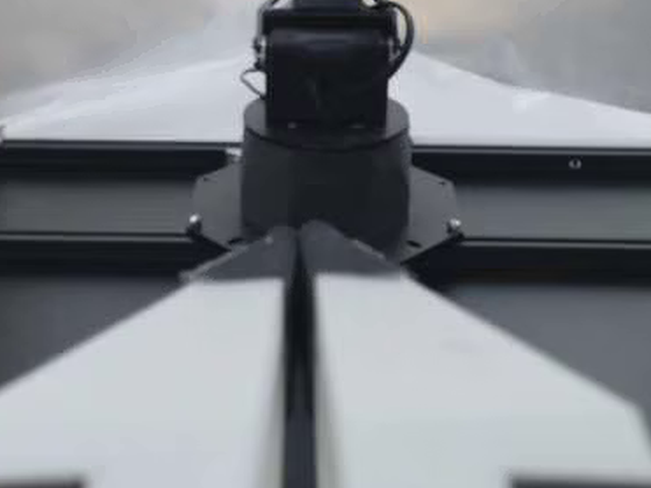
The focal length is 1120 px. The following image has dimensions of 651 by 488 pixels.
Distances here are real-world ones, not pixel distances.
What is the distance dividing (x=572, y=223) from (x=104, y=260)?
0.335 metres

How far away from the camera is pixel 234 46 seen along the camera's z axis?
3.455ft

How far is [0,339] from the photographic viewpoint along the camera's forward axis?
26.61 inches

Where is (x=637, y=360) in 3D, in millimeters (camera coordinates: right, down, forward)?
(182, 68, 659)

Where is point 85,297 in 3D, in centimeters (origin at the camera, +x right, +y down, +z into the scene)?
(-15.6, 3.5, 72.0)

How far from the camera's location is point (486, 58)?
1.040 m

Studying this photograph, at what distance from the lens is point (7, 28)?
1.003m

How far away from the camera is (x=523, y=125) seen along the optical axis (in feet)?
3.197

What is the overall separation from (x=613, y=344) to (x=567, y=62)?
0.410 metres

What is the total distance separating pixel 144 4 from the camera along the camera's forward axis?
3.336 feet

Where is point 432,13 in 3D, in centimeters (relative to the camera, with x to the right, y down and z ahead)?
(9.9, -21.3, 103.3)

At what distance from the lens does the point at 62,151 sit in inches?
35.36

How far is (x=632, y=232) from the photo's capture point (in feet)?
2.636

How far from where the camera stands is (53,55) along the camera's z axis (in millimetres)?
1024
